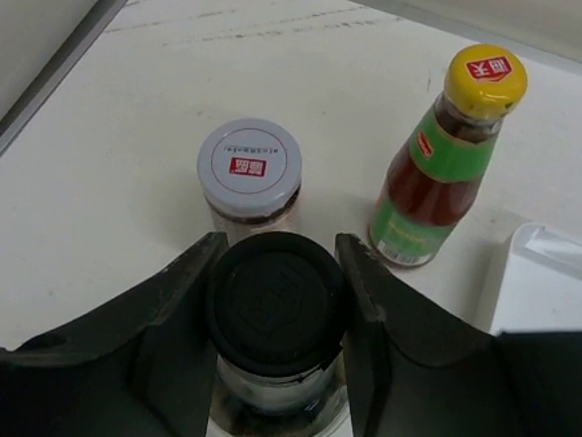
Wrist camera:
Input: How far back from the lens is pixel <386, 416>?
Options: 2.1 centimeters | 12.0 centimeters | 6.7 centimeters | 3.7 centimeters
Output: 6.7 centimeters
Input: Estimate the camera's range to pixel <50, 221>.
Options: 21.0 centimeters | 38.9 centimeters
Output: 38.9 centimeters
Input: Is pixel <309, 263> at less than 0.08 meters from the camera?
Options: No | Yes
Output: No
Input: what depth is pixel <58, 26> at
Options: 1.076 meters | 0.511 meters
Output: 0.511 meters
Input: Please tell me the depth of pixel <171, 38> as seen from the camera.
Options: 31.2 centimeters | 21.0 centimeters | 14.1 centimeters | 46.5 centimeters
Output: 46.5 centimeters
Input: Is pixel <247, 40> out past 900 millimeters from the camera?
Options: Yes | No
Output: No
